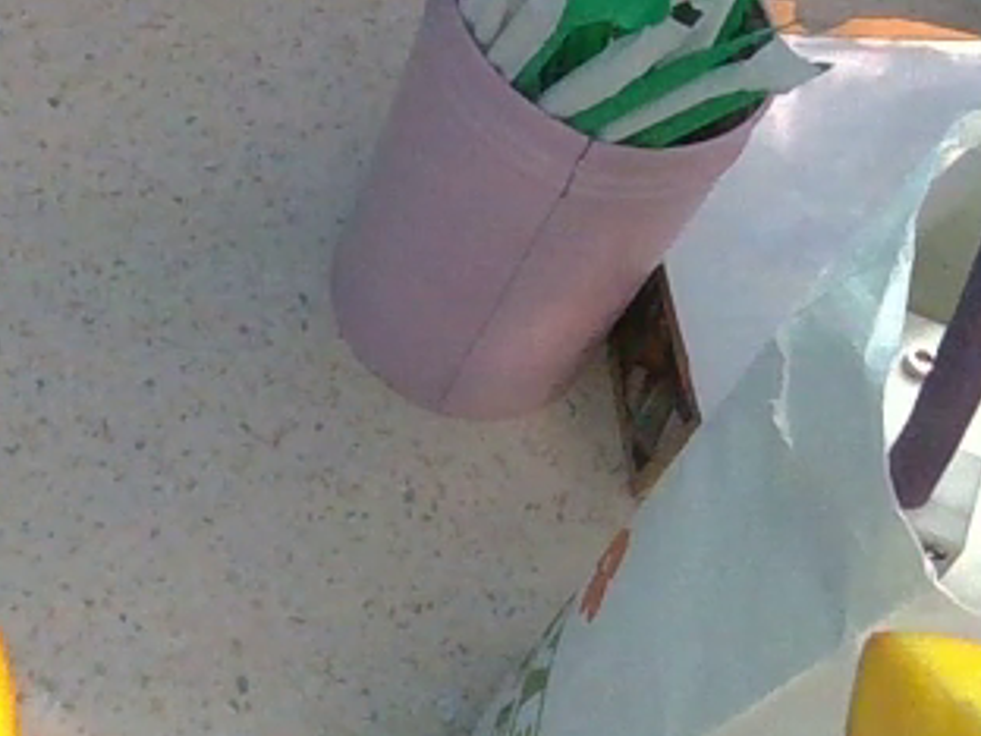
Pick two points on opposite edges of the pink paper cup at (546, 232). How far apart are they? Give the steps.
Actual size ≈ 9.5 cm
Endpoints: (368, 162), (645, 272)
Size in the image = √((645 − 368)² + (272 − 162)²) = 298 px
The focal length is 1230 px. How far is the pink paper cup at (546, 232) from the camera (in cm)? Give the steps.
Distance = focal length × actual size ÷ size in the image = 1230 × 9.5 ÷ 298 = 39.2 cm
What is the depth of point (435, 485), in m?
0.42
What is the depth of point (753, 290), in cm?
47.1
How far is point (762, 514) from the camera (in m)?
0.19
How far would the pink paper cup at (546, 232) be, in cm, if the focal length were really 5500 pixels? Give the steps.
Distance = focal length × actual size ÷ size in the image = 5500 × 9.5 ÷ 298 = 175.3 cm
